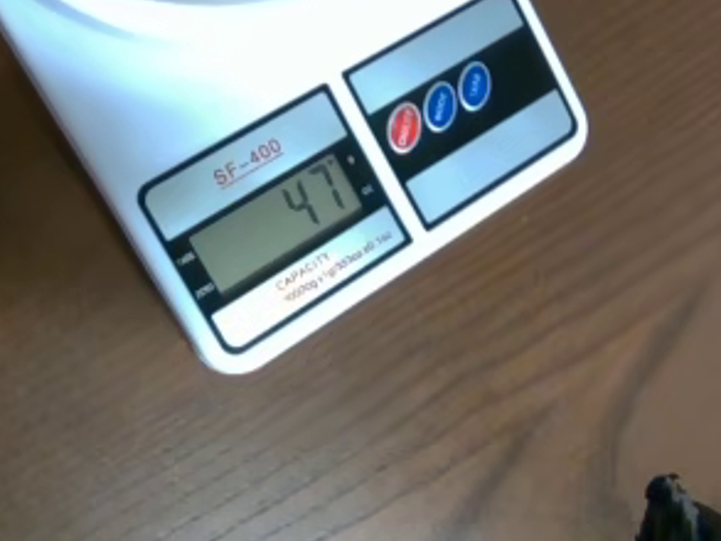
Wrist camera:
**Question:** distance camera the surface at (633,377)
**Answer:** 28.9 cm

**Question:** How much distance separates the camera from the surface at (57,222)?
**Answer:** 22.0 cm

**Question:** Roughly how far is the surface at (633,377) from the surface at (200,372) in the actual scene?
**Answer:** 15.2 cm

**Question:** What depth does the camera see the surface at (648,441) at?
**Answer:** 28.8 cm

